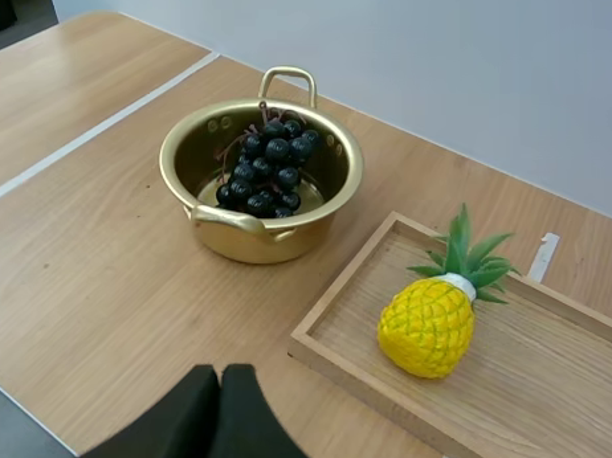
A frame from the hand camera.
The spot at column 19, row 256 is at a depth of 42 cm.
From the viewpoint of this photo, the desk @ column 53, row 257 is 42 cm away.
Along the camera's viewing axis, the spot at column 494, row 272 is 37 cm out.
In the real scene, the spot at column 35, row 220 and the spot at column 178, row 346 are separated by 19 cm, point to point.
Given the tray @ column 568, row 388 and the spot at column 182, row 65, the farther one from the lens is the spot at column 182, row 65.
Between the spot at column 178, row 346 and the spot at column 546, row 58, the more distant from the lens is the spot at column 546, row 58.
